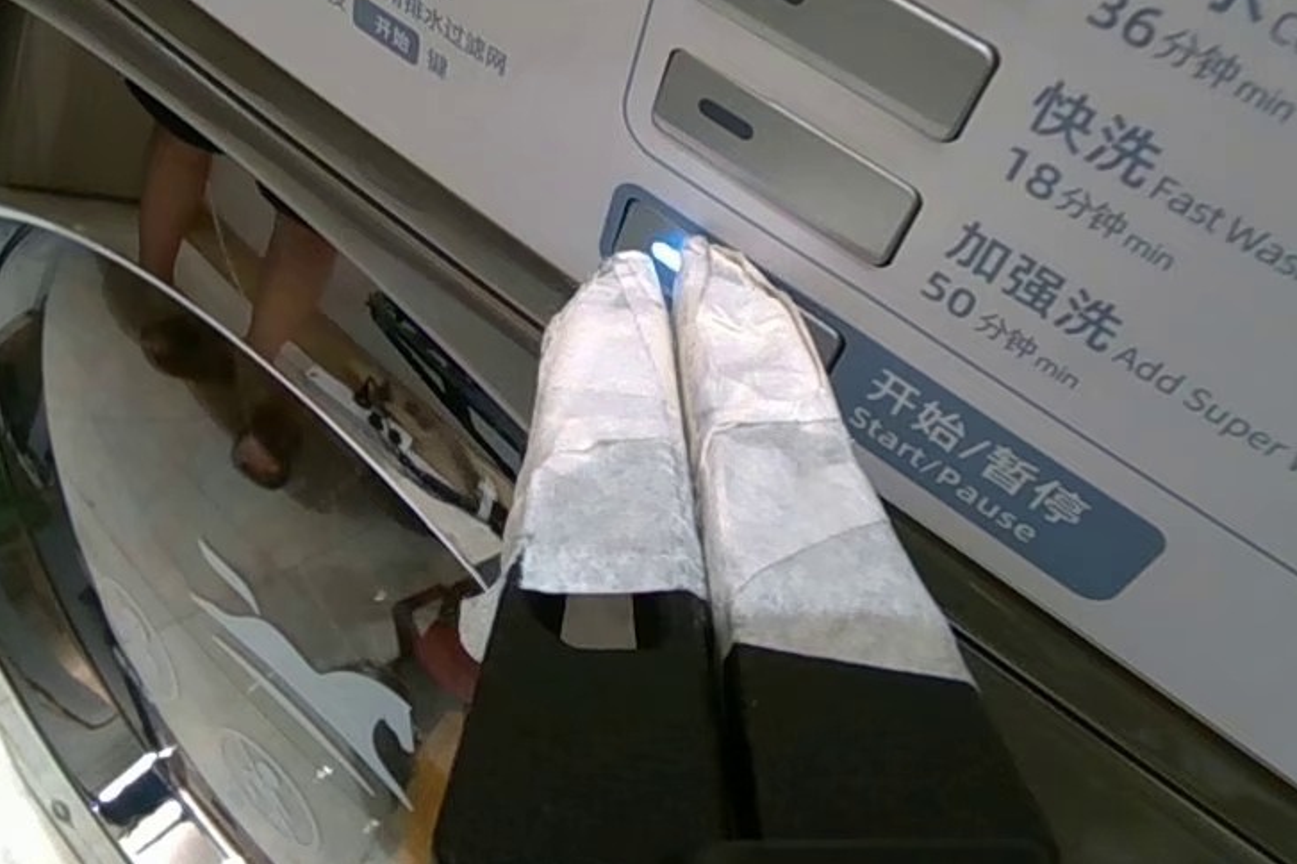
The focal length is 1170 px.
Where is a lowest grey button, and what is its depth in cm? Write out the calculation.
Pixel: (778, 156)
Opposite edges: (660, 86), (903, 232)
Apparent span = sqrt((903 - 660)^2 + (232 - 86)^2) = 283 px
Real span: about 3.0 cm
Distance = focal length * real span / apparent span = 1170 * 3.0 / 283 = 12.4 cm
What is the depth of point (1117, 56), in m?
0.095
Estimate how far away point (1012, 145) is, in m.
0.104
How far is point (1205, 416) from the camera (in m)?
0.107
